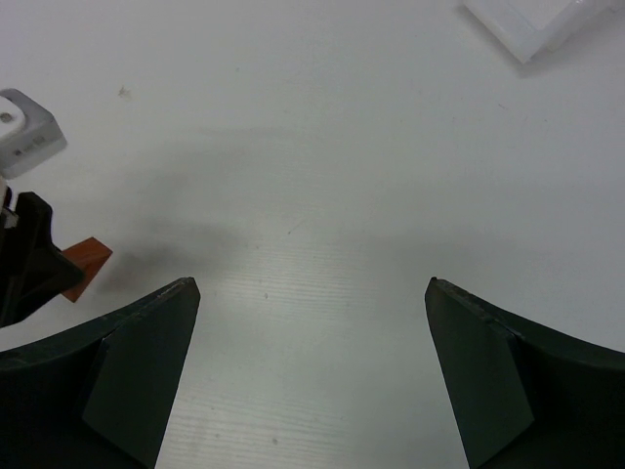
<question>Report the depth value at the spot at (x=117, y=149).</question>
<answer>The spot at (x=117, y=149) sits about 0.440m away.</answer>
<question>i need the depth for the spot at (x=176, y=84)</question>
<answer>Close to 0.456m.</answer>
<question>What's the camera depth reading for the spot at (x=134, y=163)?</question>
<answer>Depth: 0.433m.</answer>
